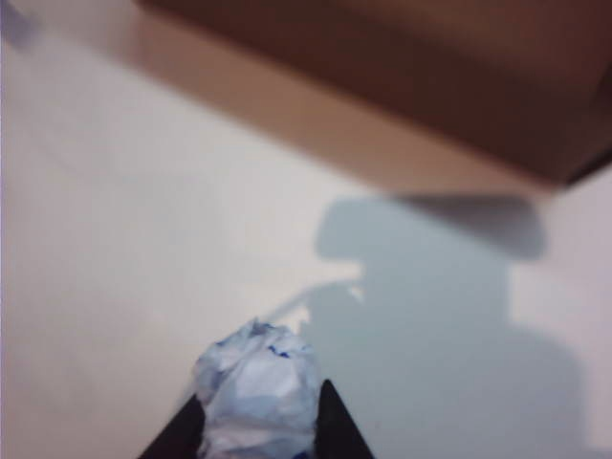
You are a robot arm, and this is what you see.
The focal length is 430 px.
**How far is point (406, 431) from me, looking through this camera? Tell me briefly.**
The distance between the lens and point (406, 431) is 16.3cm.

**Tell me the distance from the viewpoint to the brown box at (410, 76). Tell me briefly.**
The brown box at (410, 76) lies at roughly 13.7cm from the camera.

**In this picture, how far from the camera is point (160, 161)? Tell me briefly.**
Seen from the camera, point (160, 161) lies at a depth of 19.5cm.

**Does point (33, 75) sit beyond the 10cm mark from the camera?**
yes

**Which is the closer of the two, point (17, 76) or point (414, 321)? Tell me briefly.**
Between point (17, 76) and point (414, 321), the one more in the foreground is point (414, 321).

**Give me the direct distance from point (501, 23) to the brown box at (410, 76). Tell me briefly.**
The distance separating point (501, 23) and the brown box at (410, 76) is roughly 6.7cm.

